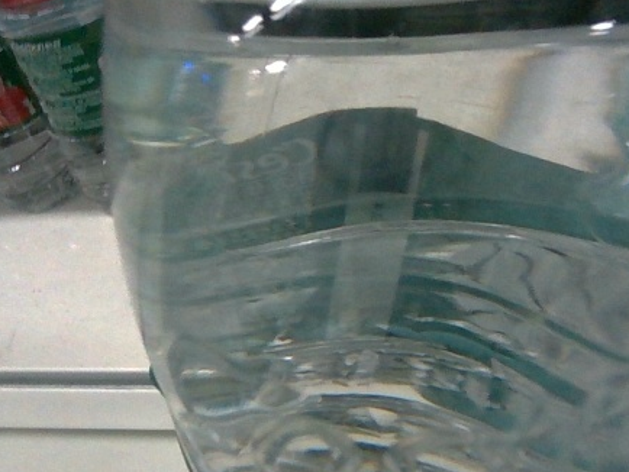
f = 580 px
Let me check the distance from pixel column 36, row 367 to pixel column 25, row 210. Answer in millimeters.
122 mm
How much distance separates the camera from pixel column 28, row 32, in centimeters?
26.9 cm
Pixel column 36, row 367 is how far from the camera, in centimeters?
28.6 cm
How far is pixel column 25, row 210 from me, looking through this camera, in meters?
0.367 m
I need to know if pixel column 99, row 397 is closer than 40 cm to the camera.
yes
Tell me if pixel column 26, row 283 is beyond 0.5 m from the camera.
no
